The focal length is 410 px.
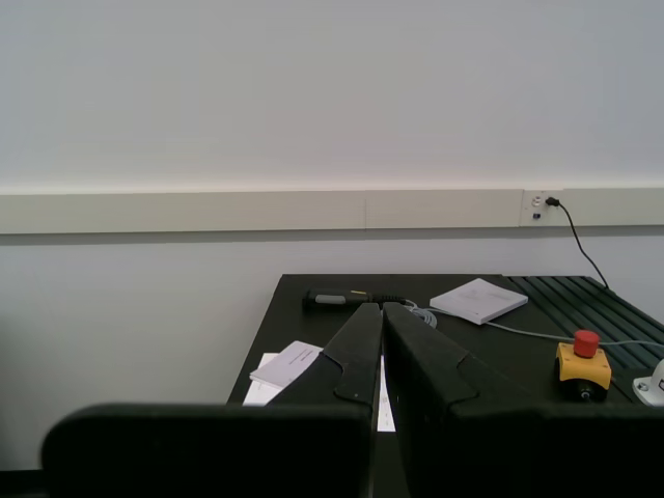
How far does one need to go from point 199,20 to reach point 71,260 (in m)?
0.77

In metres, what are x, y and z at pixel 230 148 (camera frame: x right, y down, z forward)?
(-0.305, -0.277, 1.108)

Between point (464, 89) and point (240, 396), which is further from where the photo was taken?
point (464, 89)

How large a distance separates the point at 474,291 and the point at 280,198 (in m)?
0.58

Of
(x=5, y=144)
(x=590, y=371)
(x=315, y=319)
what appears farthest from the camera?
(x=5, y=144)

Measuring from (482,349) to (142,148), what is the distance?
1000mm

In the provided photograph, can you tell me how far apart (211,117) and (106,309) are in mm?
667

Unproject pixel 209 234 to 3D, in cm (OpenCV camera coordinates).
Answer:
(-38.5, -4.3, 117.2)

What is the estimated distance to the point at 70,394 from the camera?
1321 mm

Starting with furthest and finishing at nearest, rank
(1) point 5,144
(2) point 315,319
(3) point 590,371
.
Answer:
(1) point 5,144
(2) point 315,319
(3) point 590,371

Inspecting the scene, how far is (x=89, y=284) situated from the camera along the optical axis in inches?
47.24

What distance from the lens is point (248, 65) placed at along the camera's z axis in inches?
41.13

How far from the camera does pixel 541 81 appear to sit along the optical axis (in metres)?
1.07

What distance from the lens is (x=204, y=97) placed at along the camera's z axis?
1.06 meters

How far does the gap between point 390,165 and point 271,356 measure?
2.062 feet

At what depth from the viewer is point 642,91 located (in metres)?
1.08

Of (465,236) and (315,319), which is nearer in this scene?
(315,319)

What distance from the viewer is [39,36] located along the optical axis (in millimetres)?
1019

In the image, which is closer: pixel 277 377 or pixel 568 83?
pixel 277 377

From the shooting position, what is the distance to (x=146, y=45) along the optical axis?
40.40 inches

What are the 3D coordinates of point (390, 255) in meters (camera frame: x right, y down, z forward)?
(0.148, 0.018, 1.242)

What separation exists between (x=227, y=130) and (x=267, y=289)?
0.47m

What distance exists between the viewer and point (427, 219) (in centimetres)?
119.7
